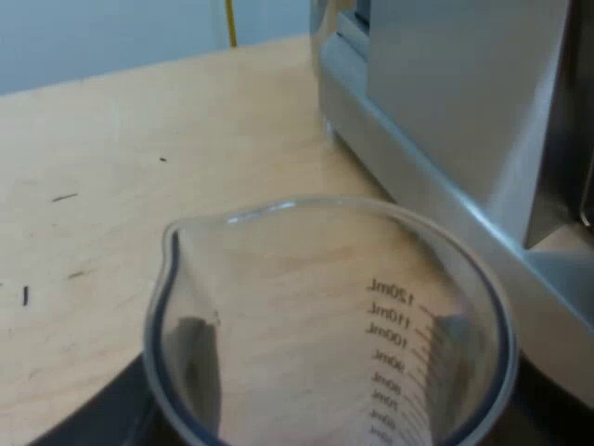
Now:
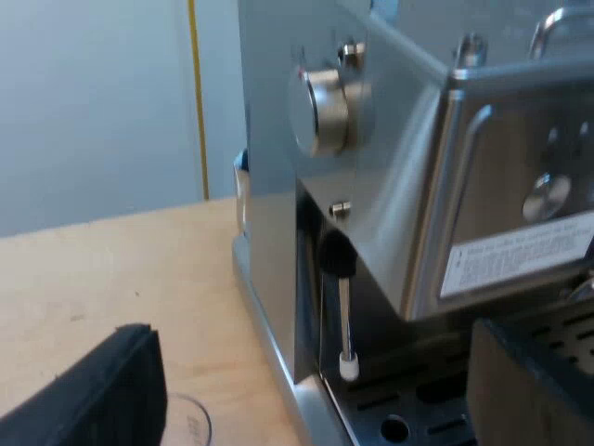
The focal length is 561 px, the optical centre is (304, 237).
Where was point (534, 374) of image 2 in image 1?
on the gripper
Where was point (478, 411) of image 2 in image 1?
on the gripper
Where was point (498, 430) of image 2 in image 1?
on the gripper
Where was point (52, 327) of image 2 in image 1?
[21, 212]
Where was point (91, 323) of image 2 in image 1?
[88, 202]
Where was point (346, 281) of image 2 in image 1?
out of view
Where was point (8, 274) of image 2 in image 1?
out of view
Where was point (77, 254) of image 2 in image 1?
[63, 116]
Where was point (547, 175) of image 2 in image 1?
out of view
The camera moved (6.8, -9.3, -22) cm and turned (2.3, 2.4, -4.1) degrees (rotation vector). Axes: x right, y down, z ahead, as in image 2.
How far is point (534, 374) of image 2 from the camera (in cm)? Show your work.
In image 1: it moves with the camera, so can't triangulate
Depth by eye ~ 9.2 cm
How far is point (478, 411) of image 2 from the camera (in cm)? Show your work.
In image 1: it moves with the camera, so can't triangulate
Depth by eye ~ 11.6 cm
